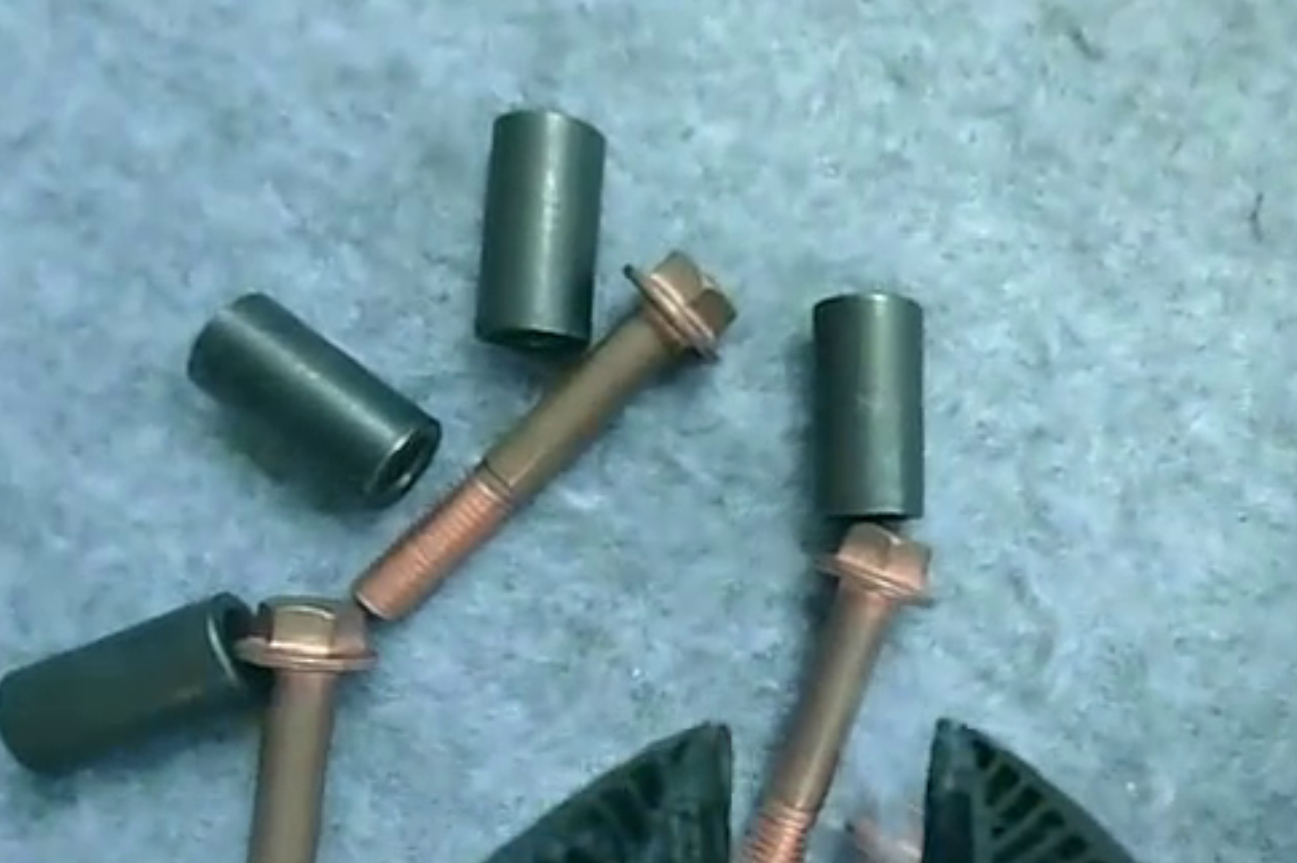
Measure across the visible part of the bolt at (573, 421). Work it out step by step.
True span ≈ 7.1 cm
Endpoints: (406, 616), (700, 275)
Apparent span = sqrt((700 - 406)^2 + (616 - 275)^2) = 450 px
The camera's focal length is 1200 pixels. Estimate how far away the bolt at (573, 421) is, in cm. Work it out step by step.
Distance from the camera = focal length * true span / apparent span = 1200 * 7.1 / 450 = 18.9 cm
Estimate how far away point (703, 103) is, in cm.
20.1
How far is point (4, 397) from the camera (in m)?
0.192
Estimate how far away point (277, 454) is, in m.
0.194
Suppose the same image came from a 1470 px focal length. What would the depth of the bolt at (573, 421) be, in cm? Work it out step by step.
Distance from the camera = focal length * true span / apparent span = 1470 * 7.1 / 450 = 23.2 cm
